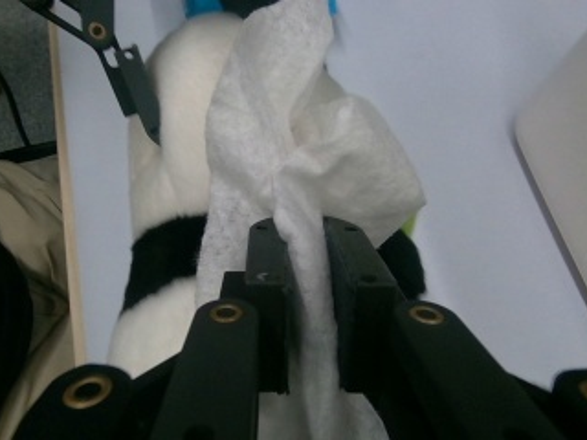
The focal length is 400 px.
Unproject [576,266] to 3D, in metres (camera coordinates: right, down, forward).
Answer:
(0.184, 0.031, 0.274)

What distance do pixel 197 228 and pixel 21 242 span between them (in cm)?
30.8

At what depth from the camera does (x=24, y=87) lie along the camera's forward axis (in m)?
1.122

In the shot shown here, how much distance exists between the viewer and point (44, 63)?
116.0cm

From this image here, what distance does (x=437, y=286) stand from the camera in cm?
26.1

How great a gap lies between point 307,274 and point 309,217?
1.5 cm

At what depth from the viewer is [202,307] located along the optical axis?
0.072 metres

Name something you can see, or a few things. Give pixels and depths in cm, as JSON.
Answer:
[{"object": "white wet wipe", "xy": [287, 156], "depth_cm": 11.2}, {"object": "panda", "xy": [156, 239], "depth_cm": 13.9}]

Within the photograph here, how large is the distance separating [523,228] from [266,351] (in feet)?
0.854

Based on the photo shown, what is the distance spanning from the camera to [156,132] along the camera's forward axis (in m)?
0.148

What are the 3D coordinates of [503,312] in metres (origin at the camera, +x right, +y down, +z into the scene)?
(0.130, 0.058, 0.258)

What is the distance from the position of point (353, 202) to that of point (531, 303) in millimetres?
202

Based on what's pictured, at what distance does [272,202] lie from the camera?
0.359ft

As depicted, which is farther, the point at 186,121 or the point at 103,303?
the point at 103,303

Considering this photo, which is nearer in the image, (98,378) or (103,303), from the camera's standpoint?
(98,378)

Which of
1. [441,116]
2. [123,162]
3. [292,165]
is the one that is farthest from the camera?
[441,116]

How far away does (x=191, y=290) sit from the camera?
0.112 meters

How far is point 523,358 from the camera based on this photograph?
24.8 centimetres
